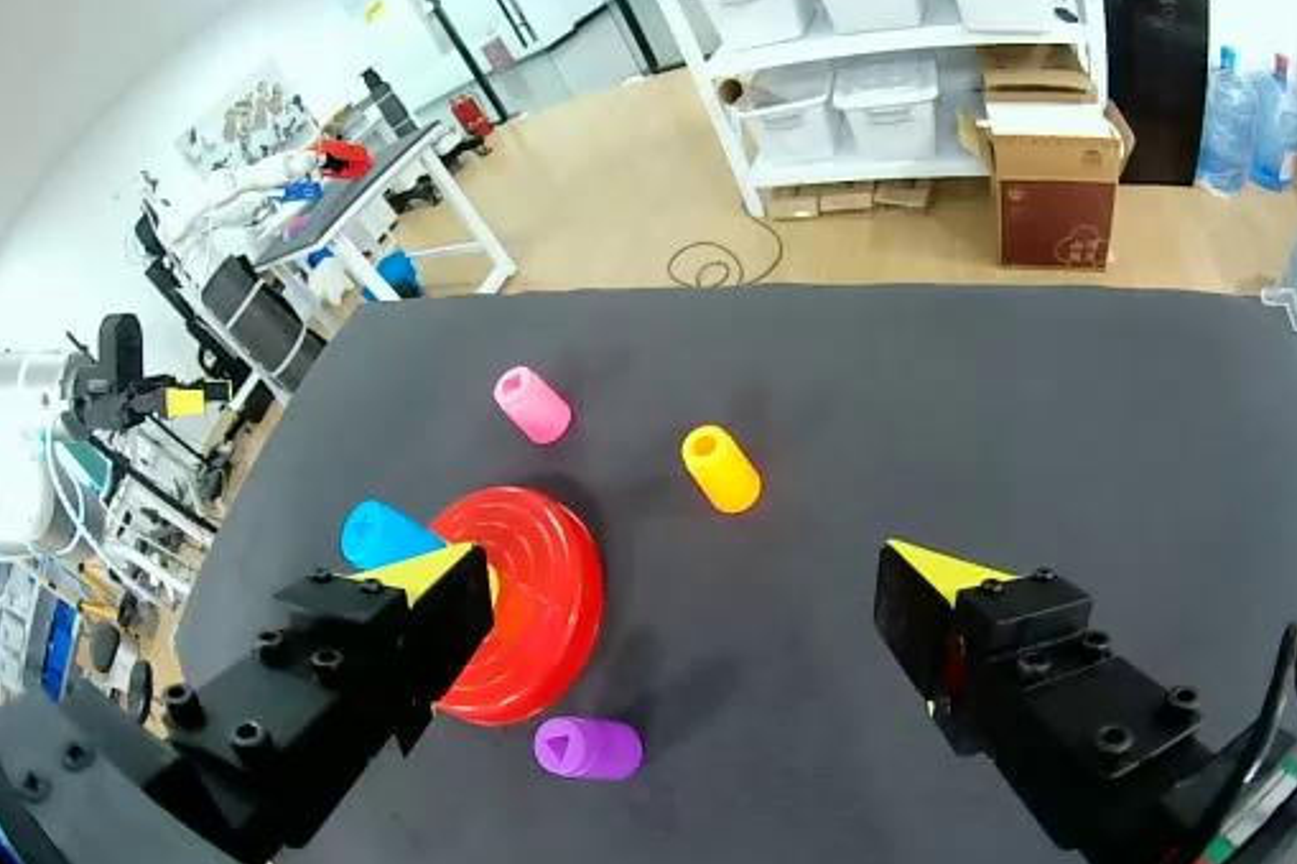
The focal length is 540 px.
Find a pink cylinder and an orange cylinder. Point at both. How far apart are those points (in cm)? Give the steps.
Pink cylinder: pixel (531, 403), depth ≈ 39.0 cm
Orange cylinder: pixel (712, 454), depth ≈ 29.0 cm
Difference in the image plane ≈ 13.4 cm
Depth difference = 39.0 - 29.0 = 10.0 cm
Total distance = sqrt(difference in the image plane^2 + depth difference^2) = sqrt(13.4^2 + 10.0^2) = 16.7 cm
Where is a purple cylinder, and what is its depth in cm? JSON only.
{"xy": [569, 748], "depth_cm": 20.2}
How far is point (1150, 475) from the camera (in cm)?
22.2
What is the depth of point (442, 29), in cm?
326.4
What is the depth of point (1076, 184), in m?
1.047
